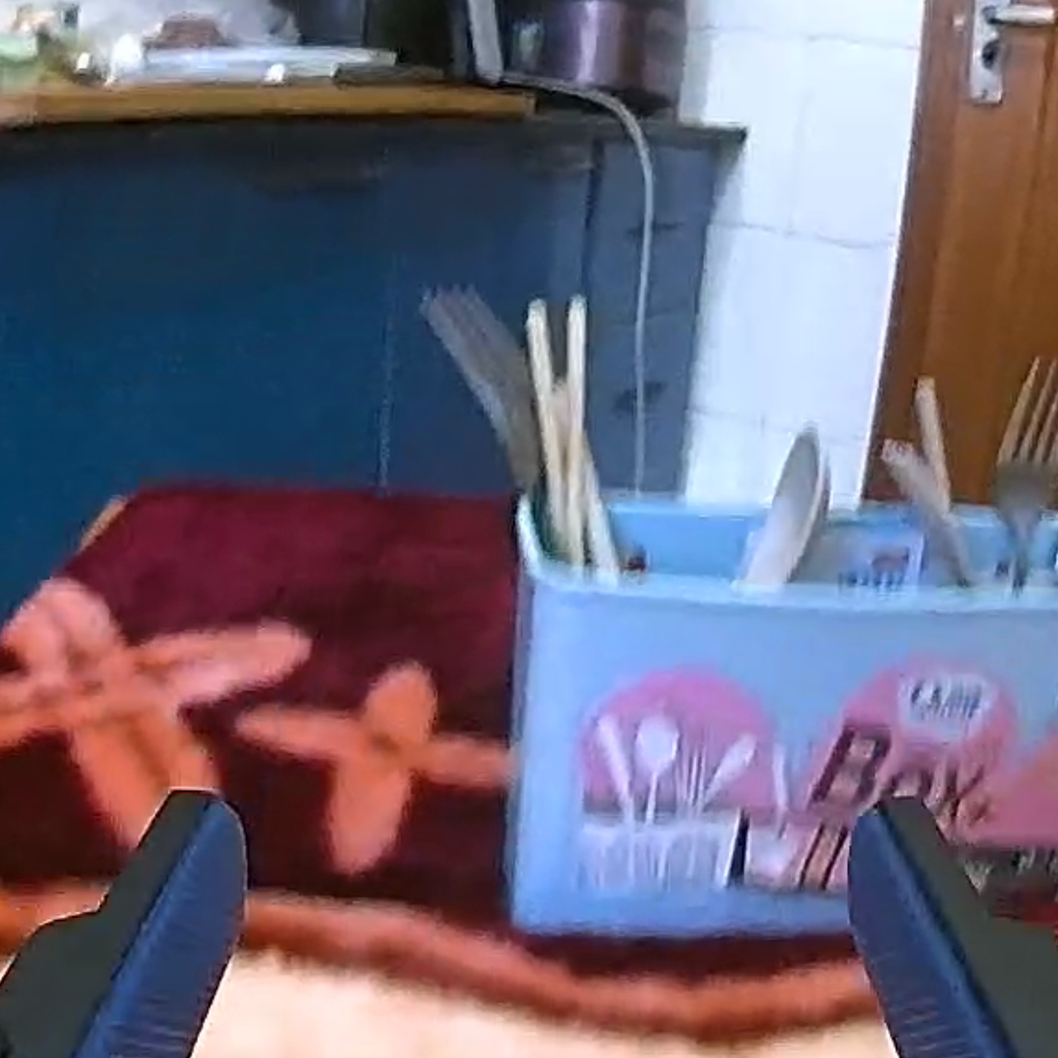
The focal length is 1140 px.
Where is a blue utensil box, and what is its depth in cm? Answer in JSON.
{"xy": [709, 737], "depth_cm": 28.8}
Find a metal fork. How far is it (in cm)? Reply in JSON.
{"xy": [1027, 471], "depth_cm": 34.1}
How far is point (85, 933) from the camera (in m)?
0.088
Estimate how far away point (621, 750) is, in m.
0.290
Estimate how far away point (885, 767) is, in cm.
29.6
